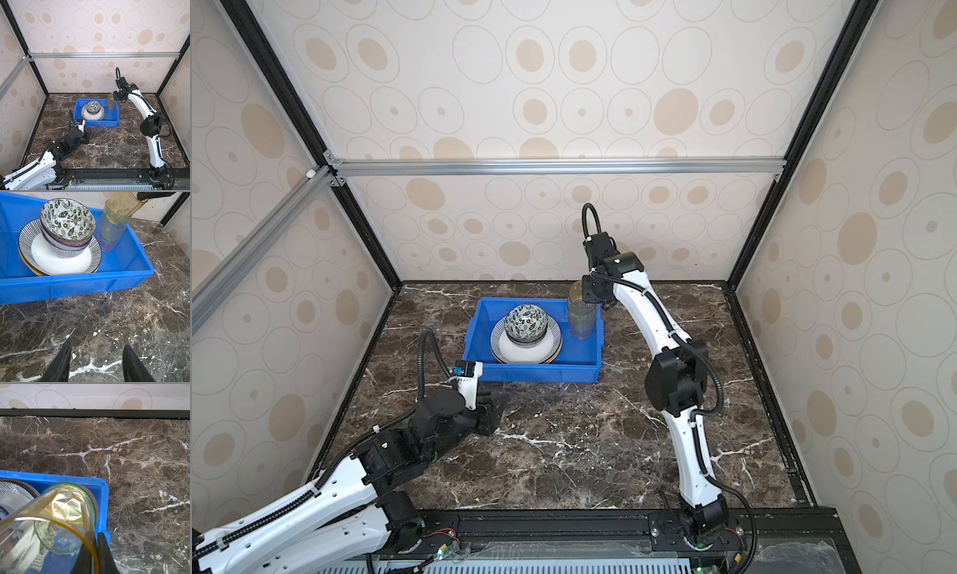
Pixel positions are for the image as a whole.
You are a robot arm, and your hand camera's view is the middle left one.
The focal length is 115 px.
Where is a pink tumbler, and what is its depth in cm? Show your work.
Position in the image: (108, 241)
Edges: (99, 222), (123, 234)
Size in the image = √((123 - 99)² + (234 - 222)²) = 27 px
Physical size ≈ 7.9 cm
Distance = focal length · physical size / size in the image = 115 · 7.9 / 27 = 33.6 cm
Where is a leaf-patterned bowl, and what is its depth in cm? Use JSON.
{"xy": [68, 218], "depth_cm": 29.1}
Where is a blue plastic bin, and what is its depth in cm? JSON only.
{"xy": [58, 289], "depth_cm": 24.3}
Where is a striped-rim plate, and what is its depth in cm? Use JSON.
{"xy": [58, 261], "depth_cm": 30.0}
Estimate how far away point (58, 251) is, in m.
0.249
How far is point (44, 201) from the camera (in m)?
0.299
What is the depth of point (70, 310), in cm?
28.4
